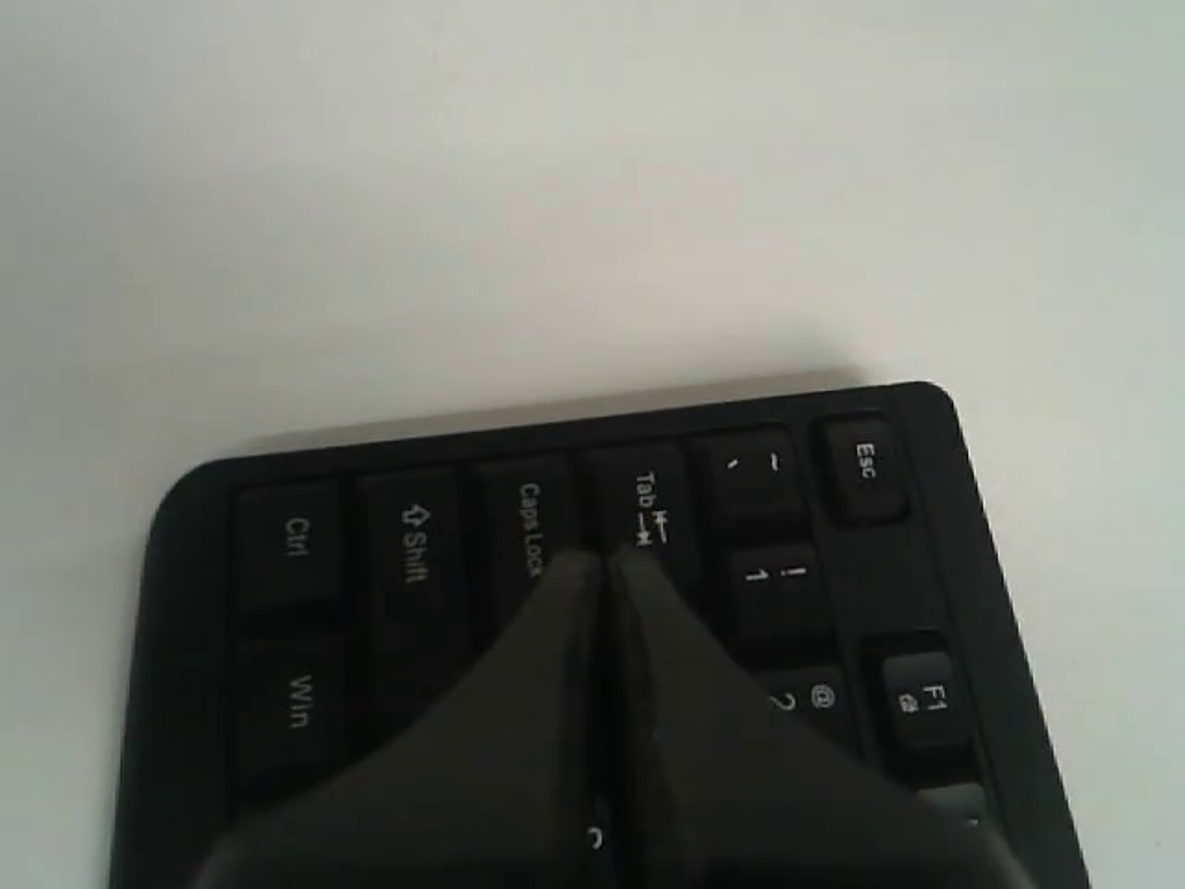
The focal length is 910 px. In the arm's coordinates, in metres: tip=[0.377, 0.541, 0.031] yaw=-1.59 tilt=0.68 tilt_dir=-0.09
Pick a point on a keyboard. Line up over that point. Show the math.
Keyboard: at (326, 588)
Going straight down, the gripper lands at: (580, 674)
Offset right in the picture: about -0.041 m
Offset up in the picture: about 0.012 m
Picture right, in the arm's axes = (cos(yaw), sin(yaw)) = (cos(-1.59), sin(-1.59)) = (-0.019, -1.000)
Picture up, in the arm's axes = (-sin(yaw), cos(yaw)) = (1.000, -0.019)
Move = offset right * picture right + offset up * picture up = -0.041 * (-0.019, -1.000) + 0.012 * (1.000, -0.019) = (0.013, 0.041) m
Target = tip + move = (0.377, 0.541) + (0.013, 0.041) = (0.390, 0.582) m
Distance to move = sqrt(0.013^2 + 0.041^2) = 0.043 m
Lined up to begin with (within 0.02 m)? 0.043 >= 0.02, so no
